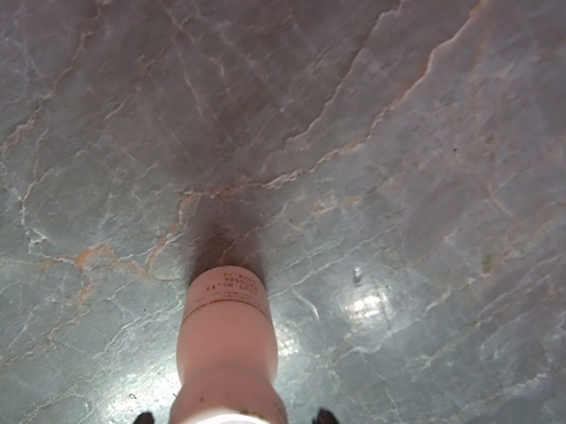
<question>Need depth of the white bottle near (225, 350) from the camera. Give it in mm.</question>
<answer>104</answer>
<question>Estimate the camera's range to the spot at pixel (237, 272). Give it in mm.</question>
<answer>146</answer>
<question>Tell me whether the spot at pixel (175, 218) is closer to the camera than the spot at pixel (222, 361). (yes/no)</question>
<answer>no</answer>
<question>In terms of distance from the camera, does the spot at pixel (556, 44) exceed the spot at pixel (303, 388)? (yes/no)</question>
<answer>no</answer>
